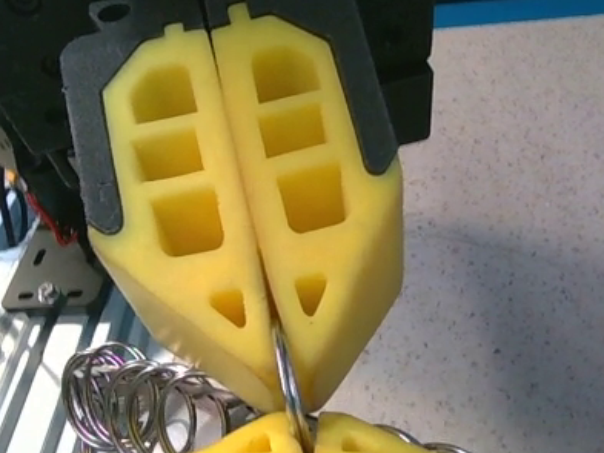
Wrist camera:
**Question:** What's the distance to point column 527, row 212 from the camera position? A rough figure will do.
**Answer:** 41 cm

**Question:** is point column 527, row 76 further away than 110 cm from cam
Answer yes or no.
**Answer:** no

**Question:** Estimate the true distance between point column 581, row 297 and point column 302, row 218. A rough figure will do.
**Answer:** 31 cm

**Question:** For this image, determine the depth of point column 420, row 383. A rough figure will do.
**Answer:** 33 cm

